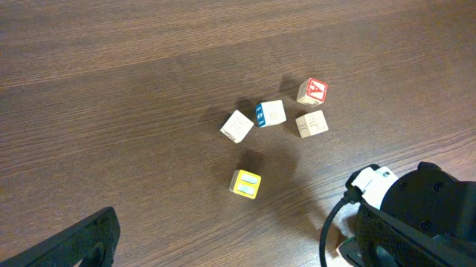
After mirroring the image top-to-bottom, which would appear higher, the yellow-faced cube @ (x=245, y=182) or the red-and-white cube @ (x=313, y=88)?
The yellow-faced cube.
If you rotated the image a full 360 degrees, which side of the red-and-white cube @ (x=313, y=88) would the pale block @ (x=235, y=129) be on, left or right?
Left.
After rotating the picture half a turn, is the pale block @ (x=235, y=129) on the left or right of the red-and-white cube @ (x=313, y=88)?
Right.
